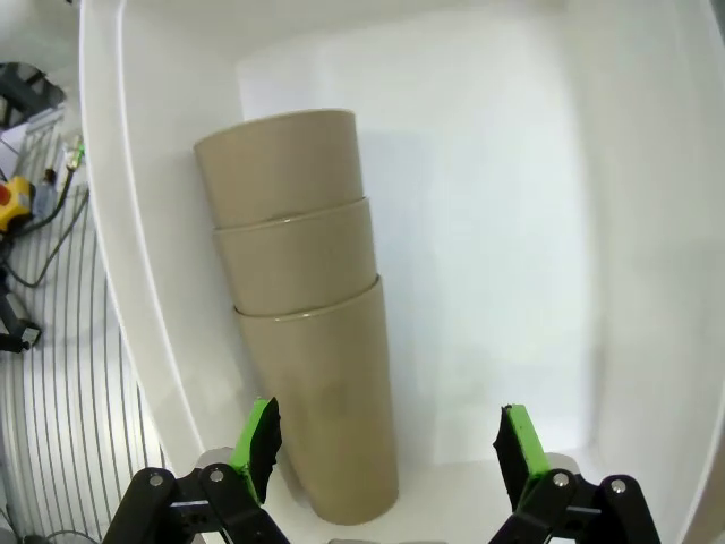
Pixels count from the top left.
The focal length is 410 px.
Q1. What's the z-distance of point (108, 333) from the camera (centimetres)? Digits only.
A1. 51.8

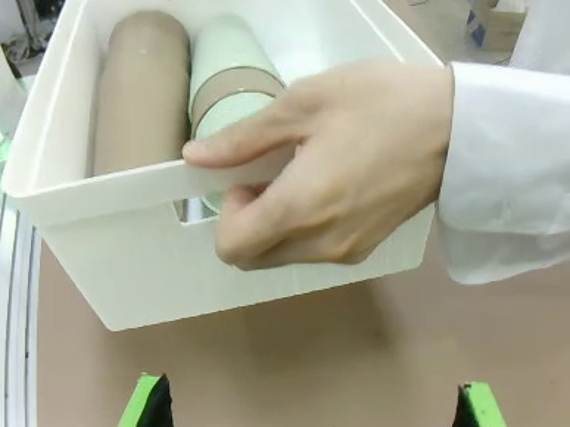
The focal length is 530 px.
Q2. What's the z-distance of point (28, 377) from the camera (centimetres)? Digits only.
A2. 61.1

